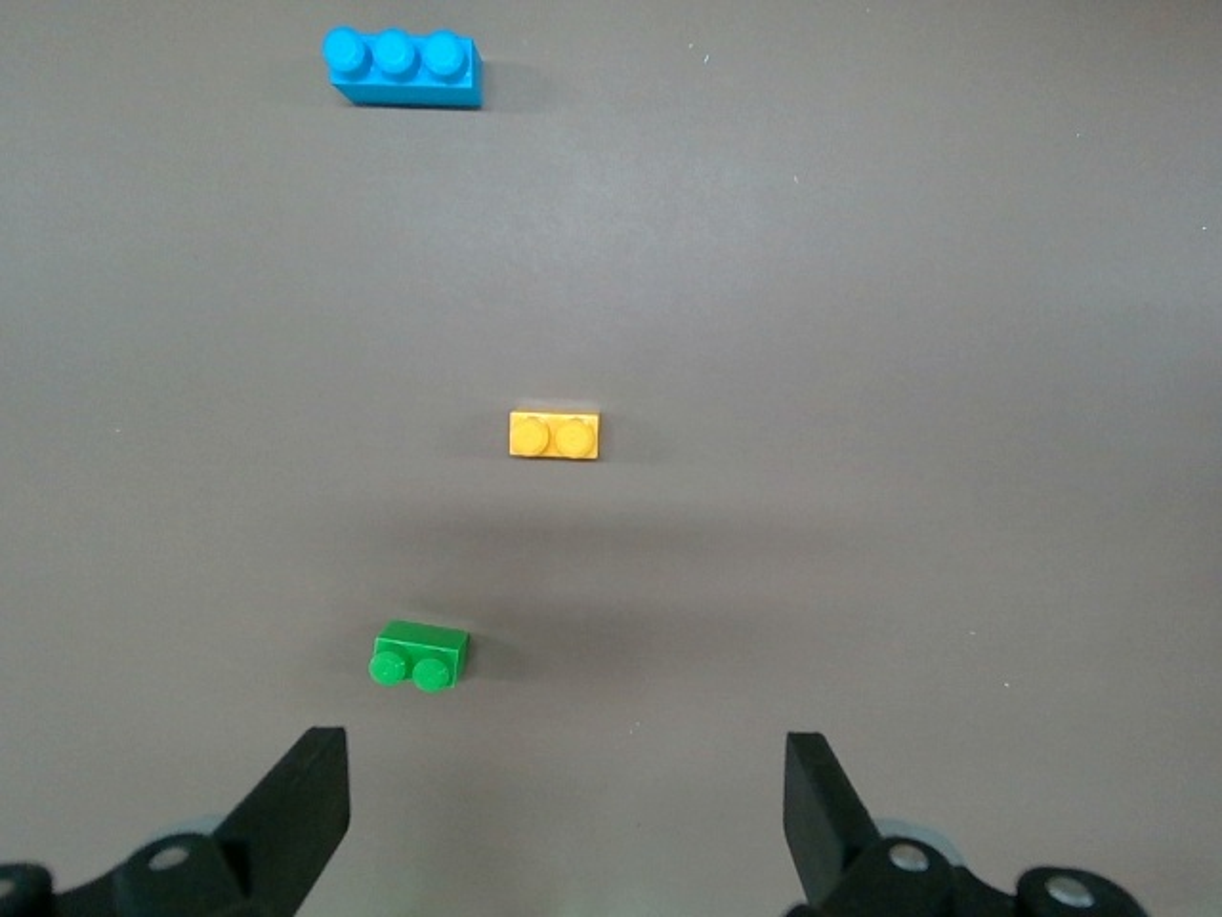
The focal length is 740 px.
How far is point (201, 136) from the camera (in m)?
0.51
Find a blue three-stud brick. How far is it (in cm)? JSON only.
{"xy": [403, 65], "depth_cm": 45.2}
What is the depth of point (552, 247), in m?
0.53
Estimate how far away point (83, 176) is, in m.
0.52
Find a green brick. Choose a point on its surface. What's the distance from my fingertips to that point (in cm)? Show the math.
Where the fingertips would meet: pixel (570, 746), depth ≈ 16.4 cm
Green brick: pixel (422, 656), depth ≈ 54.3 cm
Ahead = object depth - fingertip depth = 54.3 - 16.4 = 37.9 cm
Right of the fingertips ≈ -13.2 cm
Down from the fingertips ≈ 7.7 cm
Straight-line distance = √(ahead² + right² + down²) = √(37.9² + (-13.2)² + 7.7²) = 40.9 cm
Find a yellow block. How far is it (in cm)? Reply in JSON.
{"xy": [556, 436], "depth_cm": 52.9}
